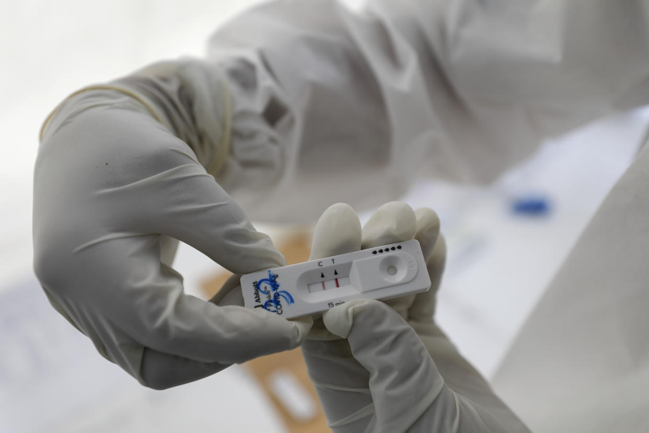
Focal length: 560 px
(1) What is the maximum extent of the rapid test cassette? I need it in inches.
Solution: Roughly 2.7 inches at its longest.
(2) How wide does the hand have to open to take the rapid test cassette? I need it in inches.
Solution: Around 0.7 inches across.
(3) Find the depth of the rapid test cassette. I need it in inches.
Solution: 8.3 inches, roughly.
